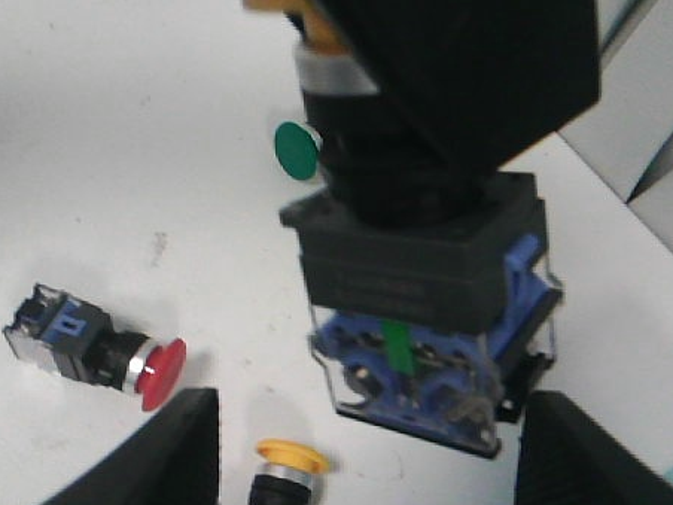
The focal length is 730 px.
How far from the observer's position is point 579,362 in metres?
0.463

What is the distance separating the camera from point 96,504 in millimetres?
79

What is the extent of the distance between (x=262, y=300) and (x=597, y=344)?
0.221m

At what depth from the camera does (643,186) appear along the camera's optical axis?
52.8 cm

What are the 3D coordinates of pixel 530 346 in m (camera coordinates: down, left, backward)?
(0.016, -0.034, -0.125)

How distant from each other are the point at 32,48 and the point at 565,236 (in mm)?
369

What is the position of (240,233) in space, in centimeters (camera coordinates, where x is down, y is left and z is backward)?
(-1.2, 5.8, -44.5)

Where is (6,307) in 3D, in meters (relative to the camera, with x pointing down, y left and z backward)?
(0.029, 0.169, -0.389)

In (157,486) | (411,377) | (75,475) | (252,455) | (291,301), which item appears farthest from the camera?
(291,301)

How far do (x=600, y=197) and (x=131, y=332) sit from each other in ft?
1.150

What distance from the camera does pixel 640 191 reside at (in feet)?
1.748

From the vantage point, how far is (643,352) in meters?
0.479

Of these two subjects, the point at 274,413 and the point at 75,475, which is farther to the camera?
the point at 274,413

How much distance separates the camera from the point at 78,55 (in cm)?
47.6

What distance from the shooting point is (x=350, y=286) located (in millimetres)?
109

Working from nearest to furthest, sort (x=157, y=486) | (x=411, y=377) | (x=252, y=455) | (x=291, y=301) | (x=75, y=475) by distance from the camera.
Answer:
(x=157, y=486) < (x=411, y=377) < (x=75, y=475) < (x=252, y=455) < (x=291, y=301)

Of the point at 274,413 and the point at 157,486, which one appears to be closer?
the point at 157,486

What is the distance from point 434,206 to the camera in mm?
98

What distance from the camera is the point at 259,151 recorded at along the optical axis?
1.566 ft

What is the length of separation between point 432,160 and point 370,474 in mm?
330

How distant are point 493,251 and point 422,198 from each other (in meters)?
0.013

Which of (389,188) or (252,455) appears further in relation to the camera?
(252,455)

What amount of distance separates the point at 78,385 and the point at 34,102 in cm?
18.0
